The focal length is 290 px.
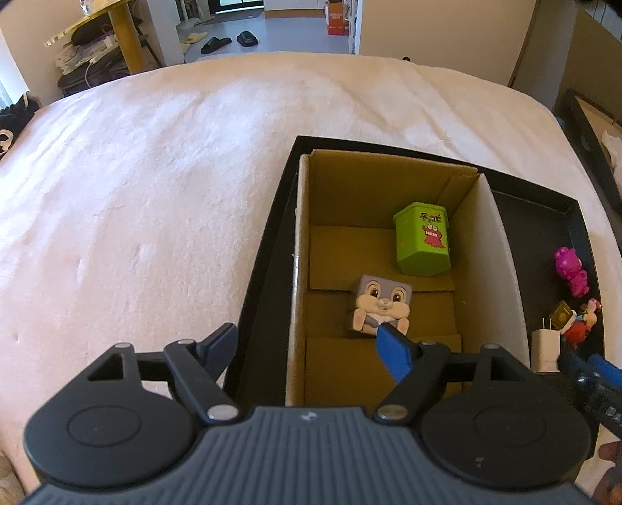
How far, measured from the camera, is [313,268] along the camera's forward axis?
255 mm

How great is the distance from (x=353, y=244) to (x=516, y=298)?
0.496 feet

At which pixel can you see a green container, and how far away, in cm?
[421,239], 21.6 cm

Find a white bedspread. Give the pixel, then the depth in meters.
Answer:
[155,186], 0.330 meters

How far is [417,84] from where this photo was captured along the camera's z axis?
1.436 feet

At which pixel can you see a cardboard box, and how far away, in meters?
(494,248), 0.177 meters

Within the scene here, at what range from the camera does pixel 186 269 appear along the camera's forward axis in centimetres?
26.9

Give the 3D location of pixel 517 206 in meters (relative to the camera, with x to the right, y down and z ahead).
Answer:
(0.266, -0.067, 0.294)

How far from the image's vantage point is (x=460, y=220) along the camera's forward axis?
22.7 cm

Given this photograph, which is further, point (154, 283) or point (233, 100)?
point (233, 100)

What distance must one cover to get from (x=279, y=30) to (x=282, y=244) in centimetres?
221.2

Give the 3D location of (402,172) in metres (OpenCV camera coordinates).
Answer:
(0.074, -0.067, 0.210)

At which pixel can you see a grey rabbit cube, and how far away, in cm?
(381, 306), 20.2 cm

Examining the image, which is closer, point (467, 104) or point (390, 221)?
point (390, 221)

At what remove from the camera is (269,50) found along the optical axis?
57.78 inches

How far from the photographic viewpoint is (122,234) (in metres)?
0.296

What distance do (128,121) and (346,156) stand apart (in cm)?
47.2

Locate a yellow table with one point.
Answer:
(124, 35)

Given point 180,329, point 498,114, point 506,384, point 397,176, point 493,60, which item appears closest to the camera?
point 506,384

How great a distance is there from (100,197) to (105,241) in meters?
0.092

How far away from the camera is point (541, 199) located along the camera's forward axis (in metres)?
0.286

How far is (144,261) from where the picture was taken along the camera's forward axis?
0.276 m
